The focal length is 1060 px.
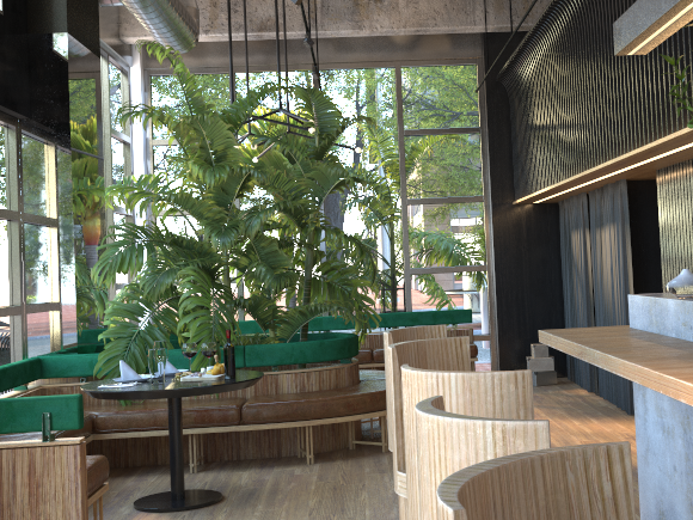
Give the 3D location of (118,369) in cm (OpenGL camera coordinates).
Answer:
(-164, -79, -790)

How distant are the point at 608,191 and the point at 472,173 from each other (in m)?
3.21

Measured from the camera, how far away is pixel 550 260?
39.9ft

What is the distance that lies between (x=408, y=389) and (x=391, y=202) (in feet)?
31.9

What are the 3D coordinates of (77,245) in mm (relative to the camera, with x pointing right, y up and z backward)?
(-2039, 115, -8283)

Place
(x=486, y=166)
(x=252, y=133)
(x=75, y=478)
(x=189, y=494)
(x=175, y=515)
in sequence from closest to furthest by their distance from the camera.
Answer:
1. (x=75, y=478)
2. (x=175, y=515)
3. (x=189, y=494)
4. (x=252, y=133)
5. (x=486, y=166)

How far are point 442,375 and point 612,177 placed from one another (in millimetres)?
6382

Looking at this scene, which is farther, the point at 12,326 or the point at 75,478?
the point at 12,326

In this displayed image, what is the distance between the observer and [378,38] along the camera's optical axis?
12335mm

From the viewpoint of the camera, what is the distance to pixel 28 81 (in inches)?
322

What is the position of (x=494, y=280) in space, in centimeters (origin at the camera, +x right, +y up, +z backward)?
(172, -24, -1227)

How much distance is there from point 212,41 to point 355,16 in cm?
163

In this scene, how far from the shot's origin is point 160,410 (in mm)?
7584

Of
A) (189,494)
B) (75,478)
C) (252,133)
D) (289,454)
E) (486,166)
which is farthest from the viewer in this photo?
(486,166)

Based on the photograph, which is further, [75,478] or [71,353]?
[71,353]

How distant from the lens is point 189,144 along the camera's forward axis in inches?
347

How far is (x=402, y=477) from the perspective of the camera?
11.4ft

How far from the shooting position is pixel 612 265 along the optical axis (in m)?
9.47

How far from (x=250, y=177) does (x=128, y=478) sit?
252 centimetres

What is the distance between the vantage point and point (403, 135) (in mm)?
12366

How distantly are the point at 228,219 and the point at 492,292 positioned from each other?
454 cm

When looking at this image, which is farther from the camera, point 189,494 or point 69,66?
point 69,66

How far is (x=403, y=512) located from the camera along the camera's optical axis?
14.2 feet
